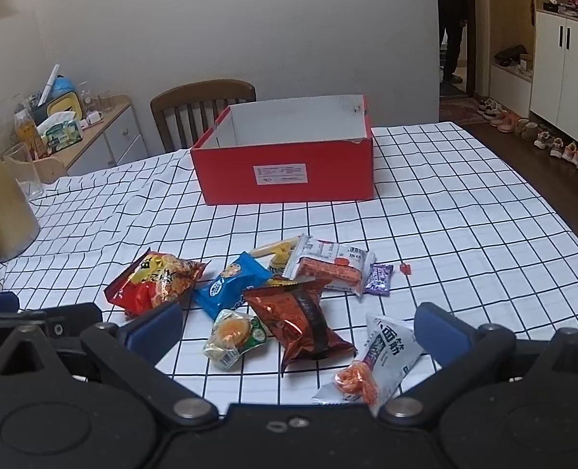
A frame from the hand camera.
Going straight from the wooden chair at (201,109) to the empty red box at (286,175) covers 98 cm.
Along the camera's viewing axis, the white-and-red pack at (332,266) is 41 cm out.
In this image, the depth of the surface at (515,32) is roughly 233 cm.
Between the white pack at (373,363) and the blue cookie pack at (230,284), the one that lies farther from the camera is the blue cookie pack.
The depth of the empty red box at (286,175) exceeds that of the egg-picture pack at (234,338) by 20 cm.
